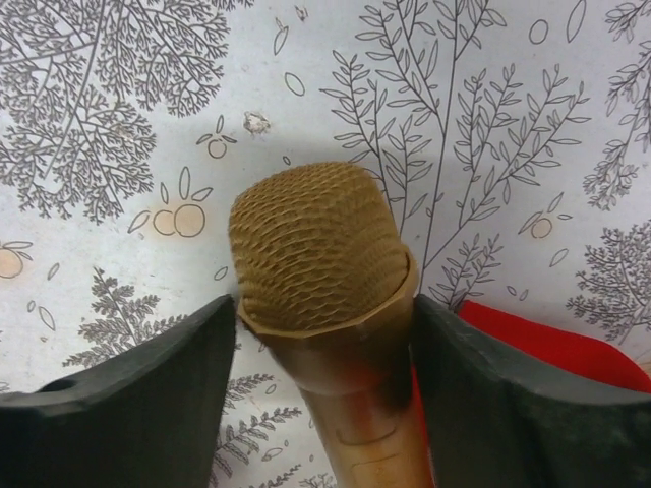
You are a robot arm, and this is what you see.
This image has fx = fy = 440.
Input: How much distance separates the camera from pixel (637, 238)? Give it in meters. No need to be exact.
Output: I'd estimate 0.16 meters.
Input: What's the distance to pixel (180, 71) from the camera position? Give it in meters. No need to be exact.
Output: The camera is 0.12 meters from pixel (180, 71).
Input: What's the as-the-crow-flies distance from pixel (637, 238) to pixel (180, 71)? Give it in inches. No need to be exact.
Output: About 6 inches apart.
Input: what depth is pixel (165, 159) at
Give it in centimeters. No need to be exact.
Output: The camera is 13 centimeters from pixel (165, 159).
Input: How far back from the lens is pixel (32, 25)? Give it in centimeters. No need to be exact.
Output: It's roughly 12 centimeters from the lens.
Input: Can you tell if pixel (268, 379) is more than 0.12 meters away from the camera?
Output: yes
